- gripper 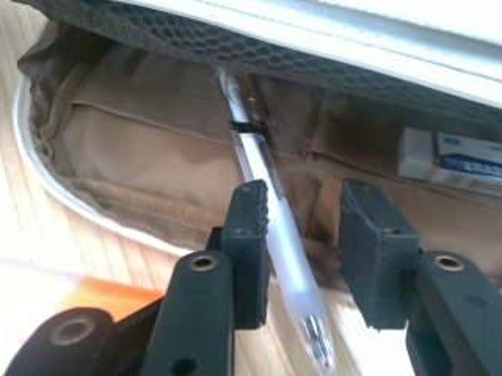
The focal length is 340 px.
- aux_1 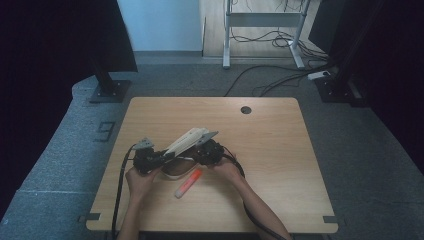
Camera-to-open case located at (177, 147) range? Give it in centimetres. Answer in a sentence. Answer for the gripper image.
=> Along the camera's viewing axis, the open case located at (177, 147) is 14.4 cm out.
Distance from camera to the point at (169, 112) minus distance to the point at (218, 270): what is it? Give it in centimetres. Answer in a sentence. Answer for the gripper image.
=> The additional distance from the camera to the point at (169, 112), beyond the point at (218, 270), is 8.5 cm.
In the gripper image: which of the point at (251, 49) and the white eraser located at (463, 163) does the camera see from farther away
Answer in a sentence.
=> Checking the point at (251, 49) against the white eraser located at (463, 163), the farther from the camera turns out to be the white eraser located at (463, 163).
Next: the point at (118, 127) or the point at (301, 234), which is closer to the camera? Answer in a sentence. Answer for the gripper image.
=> Out of the point at (118, 127) and the point at (301, 234), closest to the camera is the point at (301, 234).
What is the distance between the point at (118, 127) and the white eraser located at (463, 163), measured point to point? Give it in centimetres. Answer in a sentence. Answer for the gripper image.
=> The point at (118, 127) and the white eraser located at (463, 163) sit about 13.8 cm from each other.
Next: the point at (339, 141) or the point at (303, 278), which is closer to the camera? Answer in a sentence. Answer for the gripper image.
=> Of the point at (339, 141) and the point at (303, 278), nearest the camera position is the point at (303, 278).
